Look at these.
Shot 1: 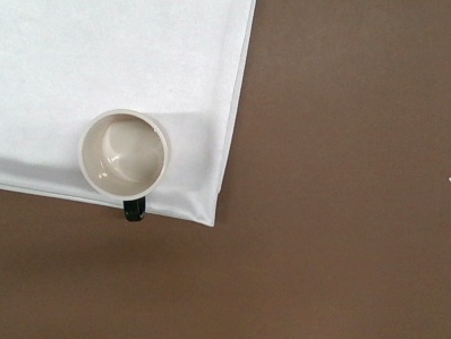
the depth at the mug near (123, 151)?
540 mm
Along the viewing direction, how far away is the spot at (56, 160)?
540 mm
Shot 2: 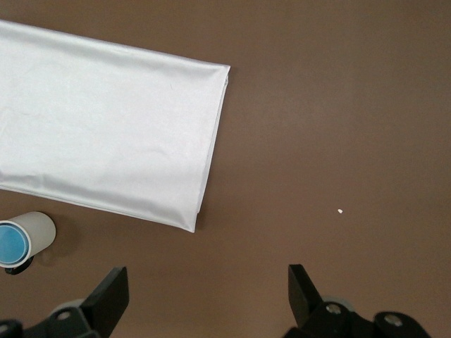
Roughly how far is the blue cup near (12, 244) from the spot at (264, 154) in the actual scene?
516 mm
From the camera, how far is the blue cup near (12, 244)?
512 mm
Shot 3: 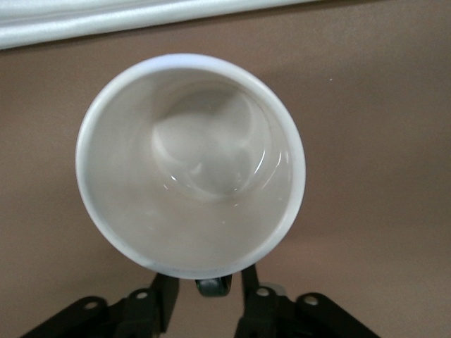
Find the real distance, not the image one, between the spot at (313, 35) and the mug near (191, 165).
114 mm
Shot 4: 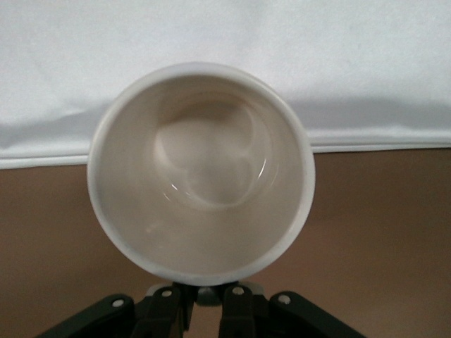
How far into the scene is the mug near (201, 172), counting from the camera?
186 mm
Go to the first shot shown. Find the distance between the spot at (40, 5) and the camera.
516 mm
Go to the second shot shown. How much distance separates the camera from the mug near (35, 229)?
541 mm
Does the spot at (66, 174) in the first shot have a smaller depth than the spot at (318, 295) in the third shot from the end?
no
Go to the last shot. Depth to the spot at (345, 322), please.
270 mm
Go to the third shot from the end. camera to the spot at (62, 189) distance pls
584 mm
